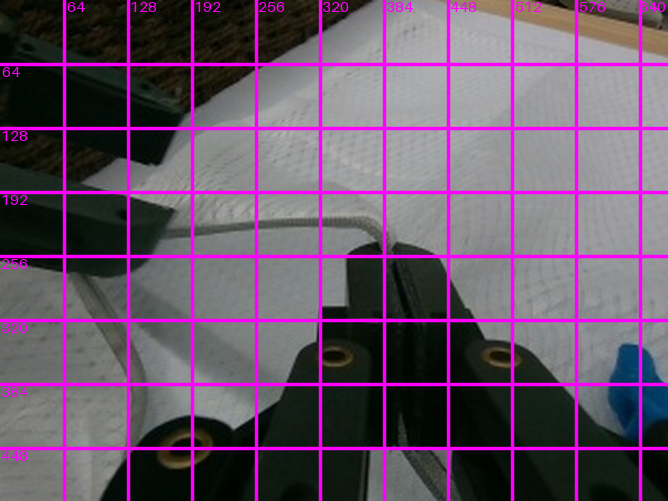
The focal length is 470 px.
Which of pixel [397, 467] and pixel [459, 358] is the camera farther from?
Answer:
pixel [397, 467]
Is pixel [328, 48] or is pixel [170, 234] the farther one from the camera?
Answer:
pixel [328, 48]
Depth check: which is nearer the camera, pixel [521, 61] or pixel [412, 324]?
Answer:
pixel [412, 324]
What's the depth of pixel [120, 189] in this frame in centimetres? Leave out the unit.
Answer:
24.9
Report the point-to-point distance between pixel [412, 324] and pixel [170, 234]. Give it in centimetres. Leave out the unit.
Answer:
7.8
